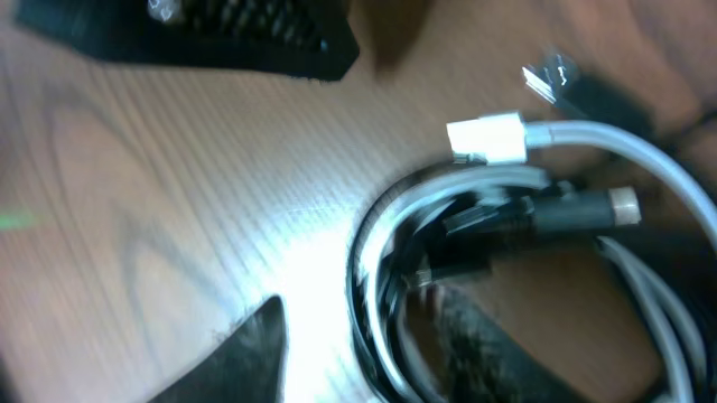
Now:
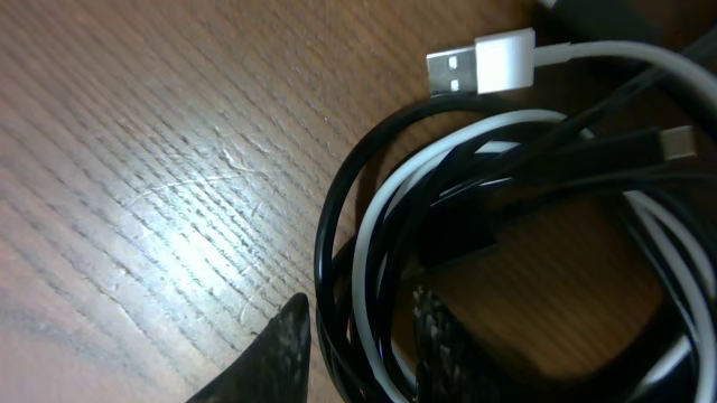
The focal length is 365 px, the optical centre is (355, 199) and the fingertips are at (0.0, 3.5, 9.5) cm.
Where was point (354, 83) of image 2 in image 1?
[420, 148]
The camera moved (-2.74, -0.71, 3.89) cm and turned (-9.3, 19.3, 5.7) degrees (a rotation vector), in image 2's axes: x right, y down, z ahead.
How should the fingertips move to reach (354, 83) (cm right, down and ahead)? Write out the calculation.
Same point in image 1: (420, 148)
Lens distortion: small
Corrected for the turn = (420, 148) rotated by (9.3, -19.3, -5.7) degrees = (287, 85)
Shift in x = 287 - 354 = -67 px
Pixels from centre = 287 - 355 = -68 px
Depth = (focal length * move right - pixels from centre * move ahead) / shift = (365 * (-2.74) - (-68) * 3.89) / (-67) = (-1000.1 - (-264.52)) / (-67) = -735.58 / (-67) = 11.0 cm
Right of the camera = (x - centre x) * depth / focal length = (354 - 355) * 11.0 / 365 = 0.0 cm
Down from the camera = (y - centre y) * depth / focal length = (83 - 199) * 11.0 / 365 = -3.5 cm
Offset = (right, down, depth) - fingertips = (0.0, -3.5, 11.0) - (0.0, 3.5, 9.5) = (0.0, -7.0, 1.5) cm
Between the fingers? no
